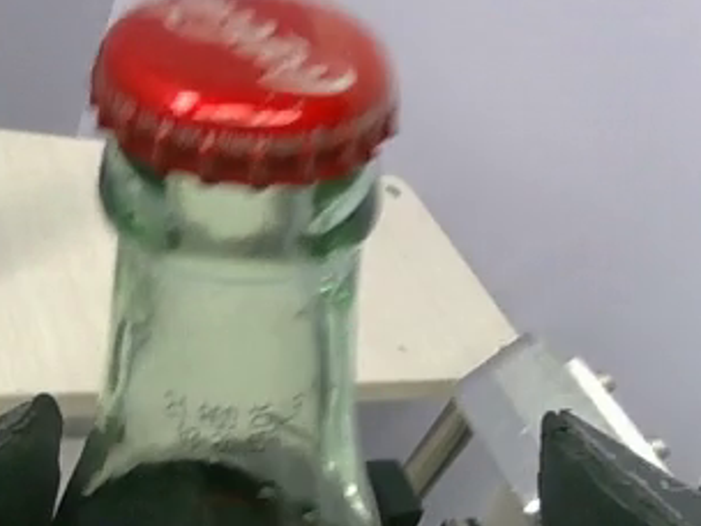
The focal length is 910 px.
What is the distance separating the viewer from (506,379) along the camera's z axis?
190mm

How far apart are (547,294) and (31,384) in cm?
42.7

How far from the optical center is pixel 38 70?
0.790 metres

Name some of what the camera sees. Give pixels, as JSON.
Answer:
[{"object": "Coca-Cola bottle", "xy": [213, 361]}]

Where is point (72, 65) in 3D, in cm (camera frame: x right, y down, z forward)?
(-25.1, -17.7, 82.2)

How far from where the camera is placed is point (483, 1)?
65.3cm

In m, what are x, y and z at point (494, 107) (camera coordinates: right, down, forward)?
(0.106, -0.113, 0.672)

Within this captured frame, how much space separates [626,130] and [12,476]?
56.9cm

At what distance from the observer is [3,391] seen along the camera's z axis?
1.202 ft

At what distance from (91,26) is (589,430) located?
2.515ft

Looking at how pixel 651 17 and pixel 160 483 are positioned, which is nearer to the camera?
pixel 160 483

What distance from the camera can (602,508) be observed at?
0.380 ft

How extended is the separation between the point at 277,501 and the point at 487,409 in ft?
0.272

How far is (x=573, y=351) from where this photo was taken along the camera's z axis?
0.692 m

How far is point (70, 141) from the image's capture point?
0.528 m

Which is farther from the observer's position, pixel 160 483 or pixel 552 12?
pixel 552 12

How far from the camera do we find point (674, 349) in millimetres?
653
